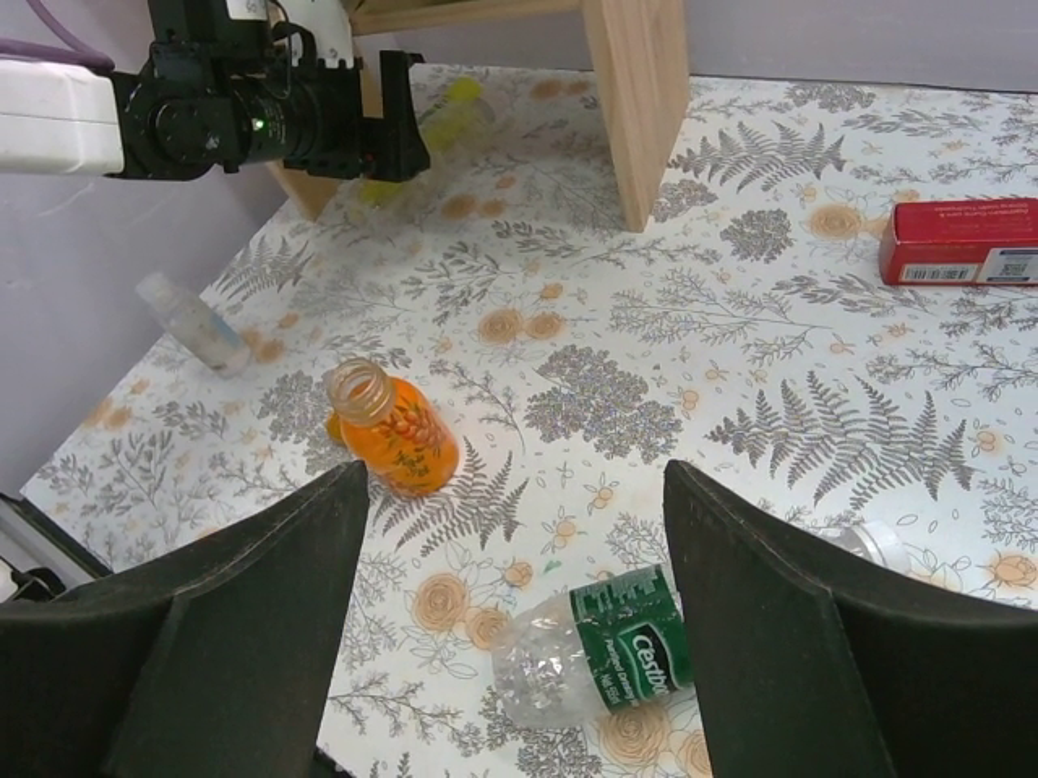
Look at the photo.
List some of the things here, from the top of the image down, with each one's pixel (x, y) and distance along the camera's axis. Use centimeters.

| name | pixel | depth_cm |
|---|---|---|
| small clear bottle | [456, 128] | 73.1 |
| red box | [990, 242] | 41.0 |
| clear plastic bottle | [180, 312] | 55.6 |
| orange bottle | [385, 420] | 41.6 |
| clear plastic bottle | [584, 654] | 34.1 |

